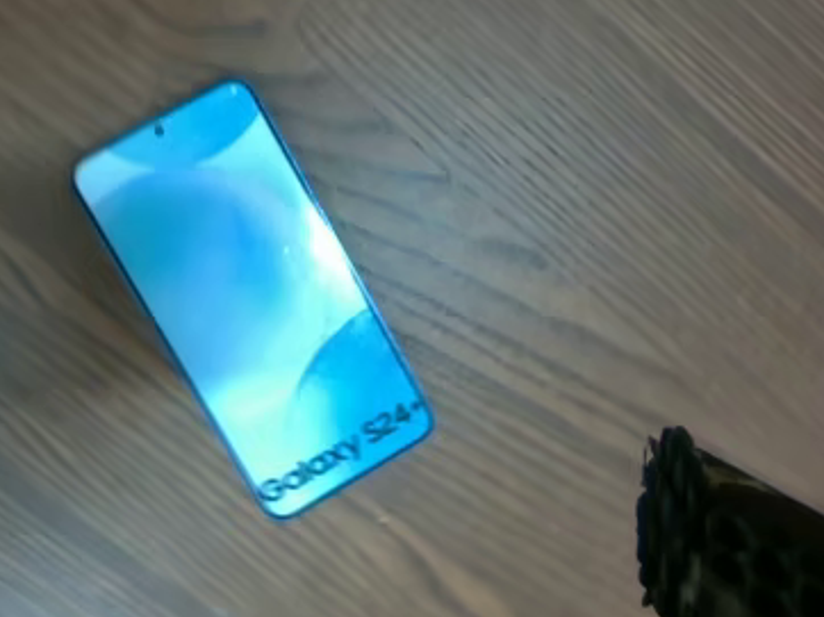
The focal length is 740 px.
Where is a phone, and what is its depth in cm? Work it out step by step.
Location: (196, 196)
Endpoints: (153, 120), (359, 477)
Span in pixels = √((359 − 153)² + (477 − 120)²) = 412 px
Actual span ≈ 15.7 cm
Distance from the camera = focal length × actual span / span in pixels = 740 × 15.7 / 412 = 28.2 cm
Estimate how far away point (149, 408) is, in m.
0.284
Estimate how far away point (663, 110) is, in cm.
30.5
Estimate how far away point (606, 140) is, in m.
0.302
